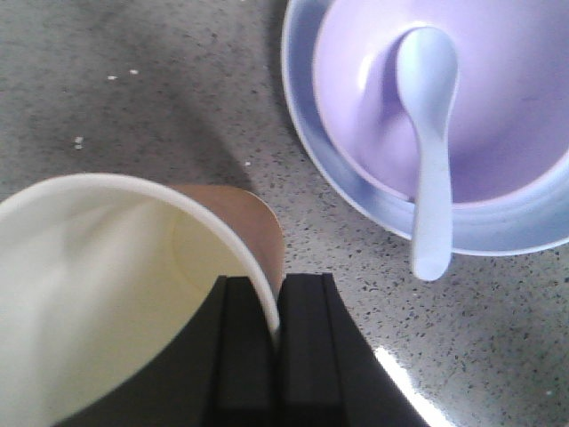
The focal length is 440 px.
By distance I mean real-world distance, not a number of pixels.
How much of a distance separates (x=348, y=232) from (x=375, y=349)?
0.234 feet

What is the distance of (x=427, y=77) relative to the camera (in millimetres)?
257

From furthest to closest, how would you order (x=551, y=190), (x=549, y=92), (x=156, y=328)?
(x=551, y=190) → (x=549, y=92) → (x=156, y=328)

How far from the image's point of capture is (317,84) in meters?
0.216

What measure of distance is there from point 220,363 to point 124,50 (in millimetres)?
257

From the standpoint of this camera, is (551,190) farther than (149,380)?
Yes

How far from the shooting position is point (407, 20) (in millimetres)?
266

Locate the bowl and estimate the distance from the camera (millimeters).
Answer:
[498,98], 248 millimeters

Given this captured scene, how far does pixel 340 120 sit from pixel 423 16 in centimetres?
8.8

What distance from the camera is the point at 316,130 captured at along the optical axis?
0.245 metres

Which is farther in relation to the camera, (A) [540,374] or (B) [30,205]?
(A) [540,374]

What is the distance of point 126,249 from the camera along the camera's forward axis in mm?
176

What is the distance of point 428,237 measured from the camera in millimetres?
199

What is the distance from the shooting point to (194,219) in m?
0.188

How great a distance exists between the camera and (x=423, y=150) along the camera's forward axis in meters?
0.214

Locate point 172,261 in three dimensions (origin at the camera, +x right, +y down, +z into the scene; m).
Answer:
(-0.046, 0.029, 0.195)

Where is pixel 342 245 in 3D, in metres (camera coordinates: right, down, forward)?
(0.041, 0.031, 0.270)

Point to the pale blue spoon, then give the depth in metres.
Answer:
[428, 133], 0.221 metres

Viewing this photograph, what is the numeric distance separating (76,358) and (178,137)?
0.162 metres
